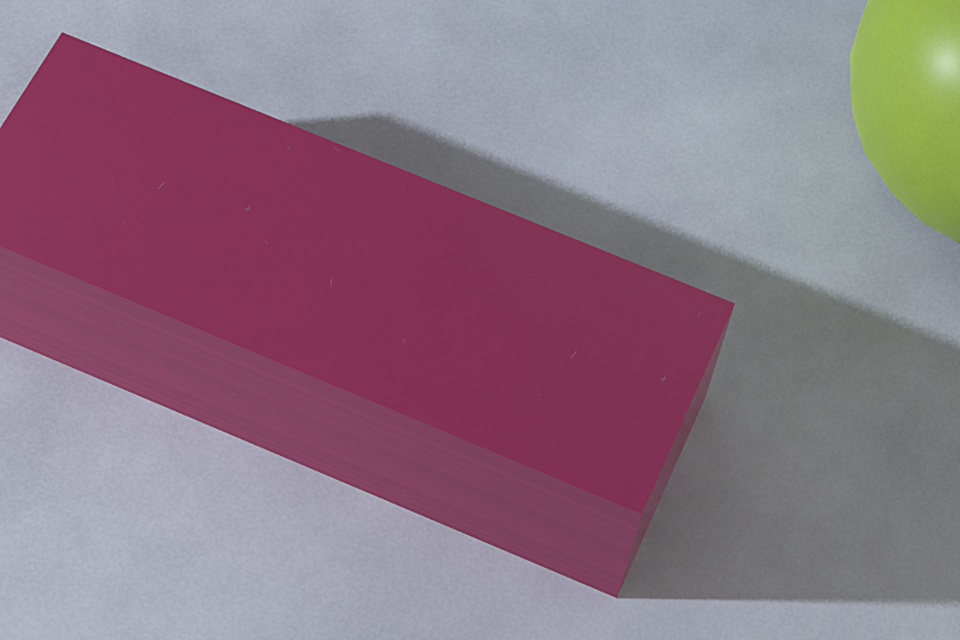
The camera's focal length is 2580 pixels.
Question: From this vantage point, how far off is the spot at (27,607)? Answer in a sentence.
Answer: In this image, the depth of the spot at (27,607) is roughly 18.5 inches.

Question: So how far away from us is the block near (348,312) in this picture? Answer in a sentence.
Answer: Relative to the camera, the block near (348,312) sits at a depth of 18.2 inches.

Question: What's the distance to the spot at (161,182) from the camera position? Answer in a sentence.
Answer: Along the camera's viewing axis, the spot at (161,182) is 18.6 inches out.

